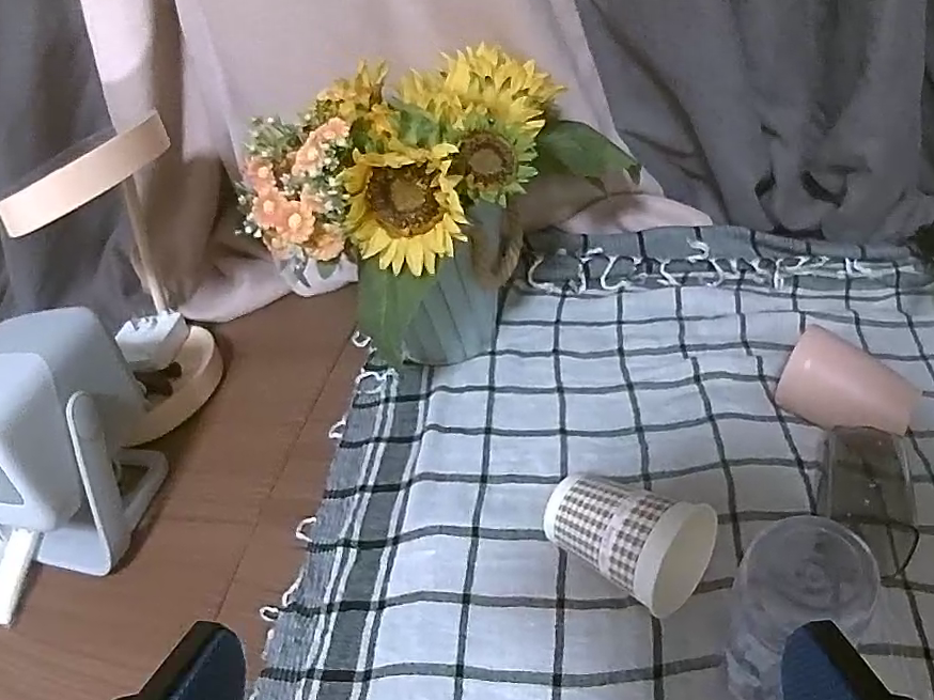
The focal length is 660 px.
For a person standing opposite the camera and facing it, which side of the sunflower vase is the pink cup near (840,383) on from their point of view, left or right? Left.
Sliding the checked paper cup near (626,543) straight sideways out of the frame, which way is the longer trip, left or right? Left.
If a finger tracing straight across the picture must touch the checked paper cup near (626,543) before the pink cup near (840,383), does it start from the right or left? Left.
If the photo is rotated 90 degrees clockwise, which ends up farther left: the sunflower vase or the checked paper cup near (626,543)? The checked paper cup.
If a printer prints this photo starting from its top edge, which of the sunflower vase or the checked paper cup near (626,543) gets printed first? The sunflower vase.
